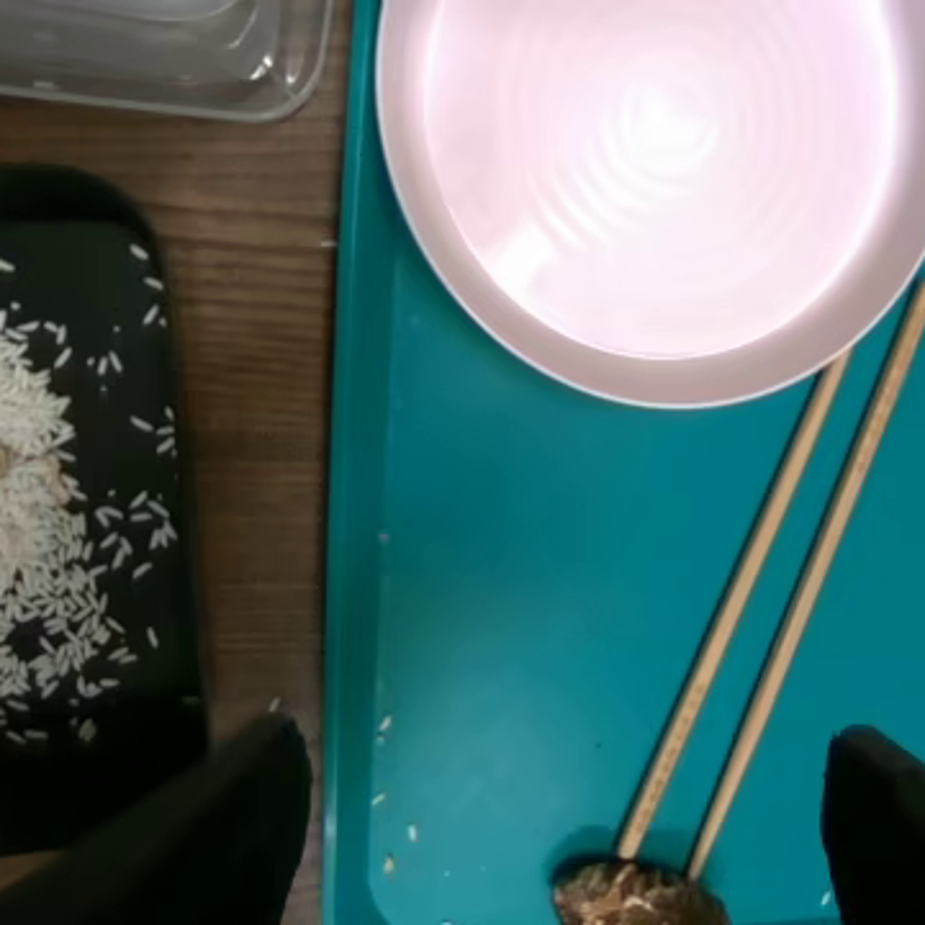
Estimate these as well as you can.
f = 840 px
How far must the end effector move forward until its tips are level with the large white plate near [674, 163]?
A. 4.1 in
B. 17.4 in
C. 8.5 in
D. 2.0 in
C.

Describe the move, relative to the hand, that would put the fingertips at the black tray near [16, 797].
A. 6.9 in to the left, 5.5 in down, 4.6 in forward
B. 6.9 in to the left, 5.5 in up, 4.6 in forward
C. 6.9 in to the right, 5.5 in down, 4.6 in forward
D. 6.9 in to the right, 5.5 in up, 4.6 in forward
A.

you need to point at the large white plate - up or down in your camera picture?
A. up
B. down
A.

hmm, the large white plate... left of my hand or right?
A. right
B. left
A.

